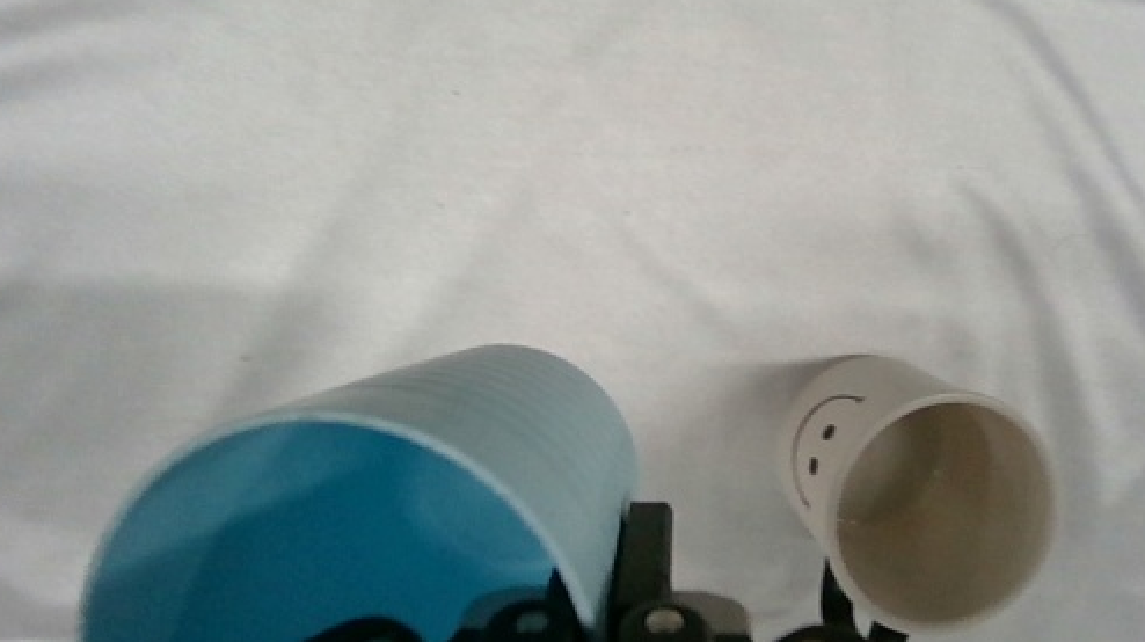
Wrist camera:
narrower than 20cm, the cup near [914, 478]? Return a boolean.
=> true
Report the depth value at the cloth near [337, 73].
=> roughly 37.1cm
